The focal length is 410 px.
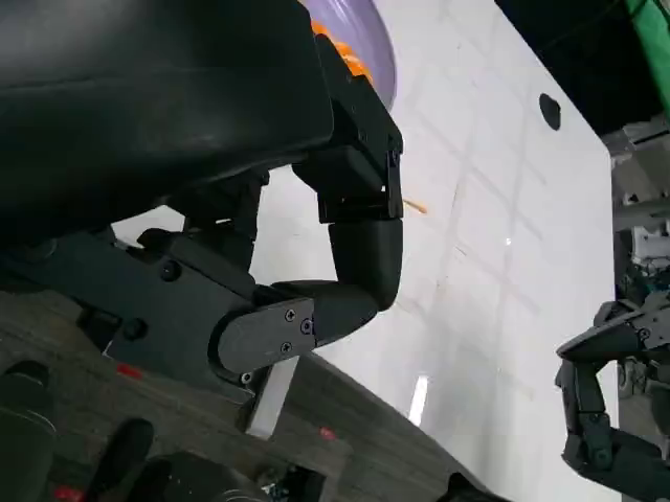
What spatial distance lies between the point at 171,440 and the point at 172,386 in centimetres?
10.9

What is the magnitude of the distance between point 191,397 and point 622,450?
83.8 centimetres

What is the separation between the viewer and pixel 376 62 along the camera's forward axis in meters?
0.351

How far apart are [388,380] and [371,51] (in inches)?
10.75

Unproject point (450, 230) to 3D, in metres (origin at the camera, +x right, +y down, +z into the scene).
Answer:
(0.105, -0.021, 0.393)

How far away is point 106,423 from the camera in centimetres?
78.8

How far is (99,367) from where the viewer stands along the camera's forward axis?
799 millimetres

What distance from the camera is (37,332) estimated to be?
2.473ft

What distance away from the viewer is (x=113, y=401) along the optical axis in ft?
2.627

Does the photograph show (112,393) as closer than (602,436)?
No

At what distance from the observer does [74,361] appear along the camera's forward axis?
2.547 ft

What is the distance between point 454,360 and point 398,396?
0.074 metres

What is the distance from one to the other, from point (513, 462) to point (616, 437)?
0.563ft

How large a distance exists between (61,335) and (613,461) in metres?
0.872

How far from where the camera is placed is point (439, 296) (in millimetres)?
366

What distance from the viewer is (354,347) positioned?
302mm

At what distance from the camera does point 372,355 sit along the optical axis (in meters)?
0.310

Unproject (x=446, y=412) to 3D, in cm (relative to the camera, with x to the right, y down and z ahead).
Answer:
(8.9, 13.6, 34.6)

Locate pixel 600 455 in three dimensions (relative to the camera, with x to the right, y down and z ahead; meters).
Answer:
(0.149, 0.117, 0.233)

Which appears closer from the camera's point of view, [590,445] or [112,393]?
[590,445]

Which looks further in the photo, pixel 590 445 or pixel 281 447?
pixel 281 447
